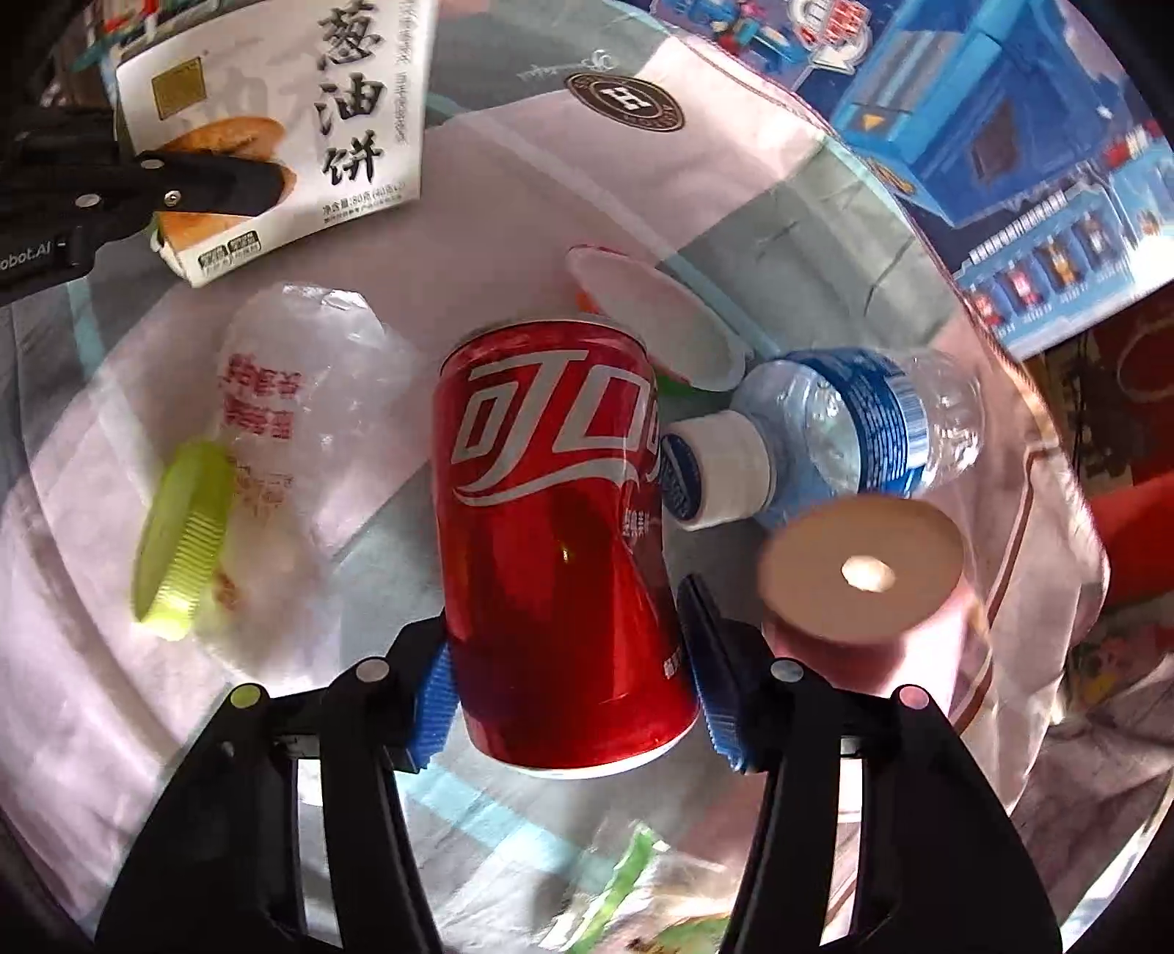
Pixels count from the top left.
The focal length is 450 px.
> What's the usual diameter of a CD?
12 cm
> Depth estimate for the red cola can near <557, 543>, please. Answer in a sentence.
The depth is 7.8 cm.
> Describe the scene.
A black gripper with blue pads is around a red drink can above a round surface covered with a pink and grey patterned cloth. Around it are plastic bottles, a roll with a hole in its middle and a white food box with Chinese writing. Another black gripper reaches in at the left, and a large blue toy-like package sits at the upper right.
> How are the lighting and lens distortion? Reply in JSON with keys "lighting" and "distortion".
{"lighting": "uneven, with bright patches and shadows", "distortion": "strong wide-angle curving"}
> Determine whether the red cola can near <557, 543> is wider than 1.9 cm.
Yes
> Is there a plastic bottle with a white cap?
Yes, on the right.
